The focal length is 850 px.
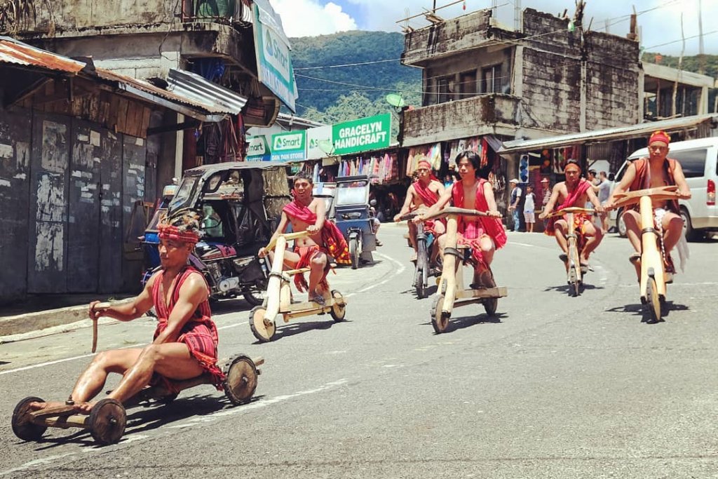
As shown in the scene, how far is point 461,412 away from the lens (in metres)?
5.17

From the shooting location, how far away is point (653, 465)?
13.2 feet

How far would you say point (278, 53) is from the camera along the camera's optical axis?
22219 mm

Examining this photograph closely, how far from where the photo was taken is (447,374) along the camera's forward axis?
20.9ft

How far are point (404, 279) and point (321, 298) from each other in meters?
5.58

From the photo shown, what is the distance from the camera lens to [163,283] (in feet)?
18.2

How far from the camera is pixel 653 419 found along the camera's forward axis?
4.88 m

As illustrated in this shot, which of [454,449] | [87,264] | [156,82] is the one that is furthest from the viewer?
[156,82]

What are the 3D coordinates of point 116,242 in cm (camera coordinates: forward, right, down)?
(1512, -428, 5)

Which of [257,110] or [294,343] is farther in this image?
[257,110]

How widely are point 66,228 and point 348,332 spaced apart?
676 centimetres

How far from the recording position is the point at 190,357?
212 inches

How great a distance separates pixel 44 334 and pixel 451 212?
5748 mm

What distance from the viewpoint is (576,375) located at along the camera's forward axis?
20.3 ft

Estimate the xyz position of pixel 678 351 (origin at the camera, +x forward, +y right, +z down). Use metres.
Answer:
(7.08, 2.65, 0.93)

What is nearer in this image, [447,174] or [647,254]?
[647,254]

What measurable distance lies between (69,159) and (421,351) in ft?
28.4

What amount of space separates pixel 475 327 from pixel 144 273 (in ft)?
18.3

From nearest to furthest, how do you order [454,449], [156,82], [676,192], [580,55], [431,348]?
1. [454,449]
2. [431,348]
3. [676,192]
4. [156,82]
5. [580,55]

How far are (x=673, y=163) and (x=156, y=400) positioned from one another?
20.9 feet

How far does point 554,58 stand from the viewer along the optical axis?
3559cm

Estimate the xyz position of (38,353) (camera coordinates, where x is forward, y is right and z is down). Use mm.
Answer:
(9438, -3534, 1262)

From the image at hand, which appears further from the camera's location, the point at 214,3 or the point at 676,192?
the point at 214,3
